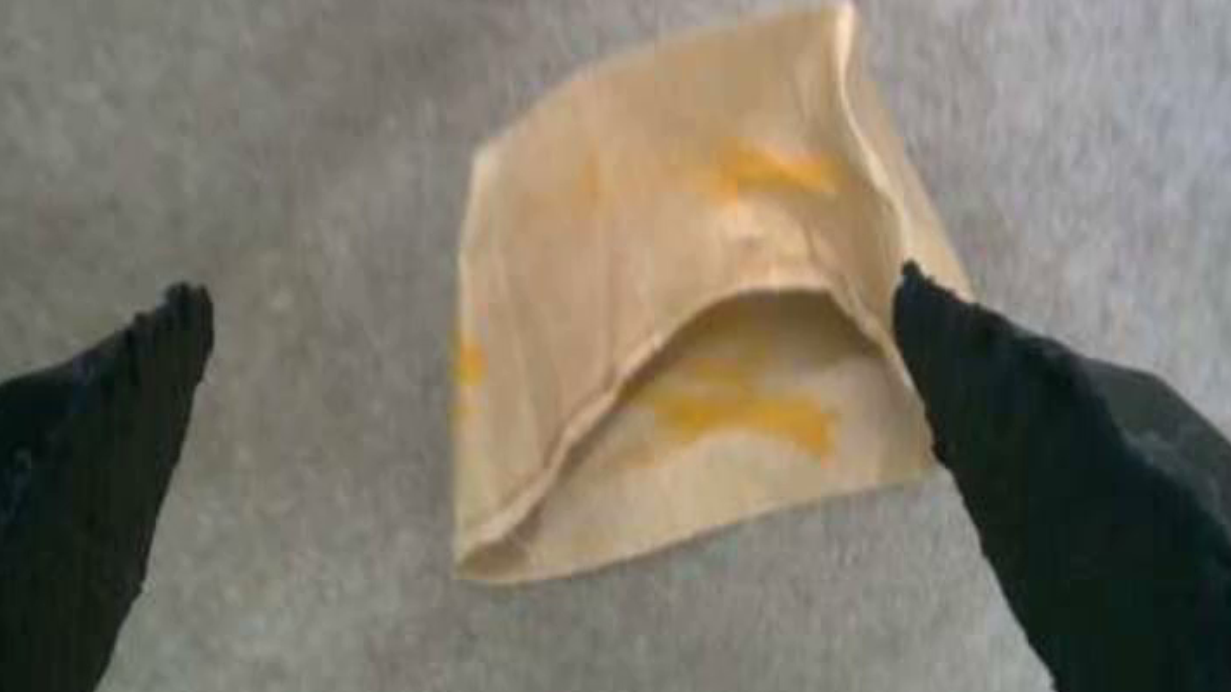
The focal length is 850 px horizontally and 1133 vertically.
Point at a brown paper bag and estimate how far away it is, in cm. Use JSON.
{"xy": [693, 227], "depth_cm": 25.4}
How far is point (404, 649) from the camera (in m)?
0.29
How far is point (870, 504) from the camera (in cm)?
28.0
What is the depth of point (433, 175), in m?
0.32
